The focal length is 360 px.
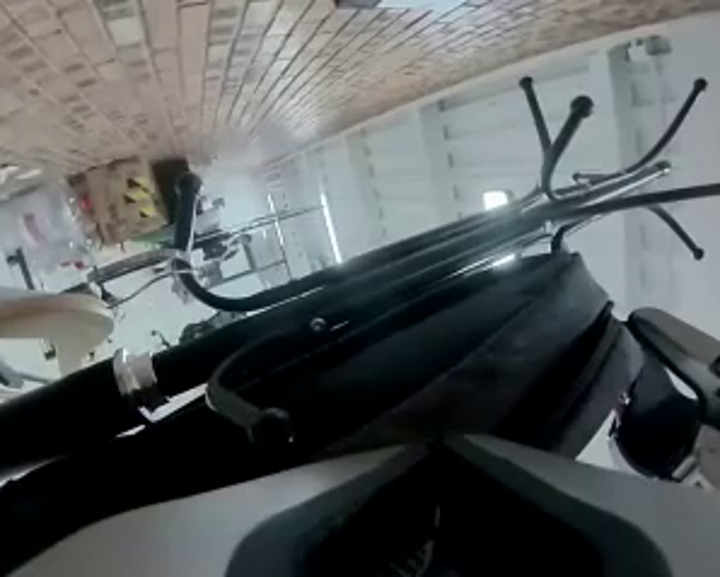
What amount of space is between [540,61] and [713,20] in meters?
0.79

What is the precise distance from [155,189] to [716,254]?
285.3 cm

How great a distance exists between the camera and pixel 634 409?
0.686 ft

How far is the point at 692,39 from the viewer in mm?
756

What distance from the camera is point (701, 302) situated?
1.13m

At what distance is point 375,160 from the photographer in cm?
369.8

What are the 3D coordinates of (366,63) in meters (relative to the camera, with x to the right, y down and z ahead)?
(-0.001, -0.755, 1.105)

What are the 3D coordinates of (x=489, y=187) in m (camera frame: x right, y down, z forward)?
(0.929, -0.744, 2.465)

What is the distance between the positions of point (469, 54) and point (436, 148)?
5.246 ft

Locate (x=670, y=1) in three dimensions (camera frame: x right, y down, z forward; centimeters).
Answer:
(80.9, -79.0, 58.8)

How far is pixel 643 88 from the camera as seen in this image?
48.30 inches

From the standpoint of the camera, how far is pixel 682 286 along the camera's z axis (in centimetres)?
121.3

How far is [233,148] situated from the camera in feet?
8.29

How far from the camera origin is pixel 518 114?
6.500 feet

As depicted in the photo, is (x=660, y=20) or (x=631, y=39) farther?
(x=631, y=39)

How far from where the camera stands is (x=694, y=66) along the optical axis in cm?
80.0

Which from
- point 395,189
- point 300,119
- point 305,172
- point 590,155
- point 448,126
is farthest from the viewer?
point 305,172

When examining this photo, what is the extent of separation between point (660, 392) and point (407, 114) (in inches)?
122.48

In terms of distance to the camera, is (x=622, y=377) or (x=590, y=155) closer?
(x=622, y=377)

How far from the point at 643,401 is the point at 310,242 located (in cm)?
464.2

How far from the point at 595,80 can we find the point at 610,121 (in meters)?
0.21

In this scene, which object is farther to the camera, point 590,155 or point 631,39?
point 590,155

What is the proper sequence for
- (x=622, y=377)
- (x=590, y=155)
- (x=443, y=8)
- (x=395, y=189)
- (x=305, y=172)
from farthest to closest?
1. (x=305, y=172)
2. (x=395, y=189)
3. (x=590, y=155)
4. (x=443, y=8)
5. (x=622, y=377)
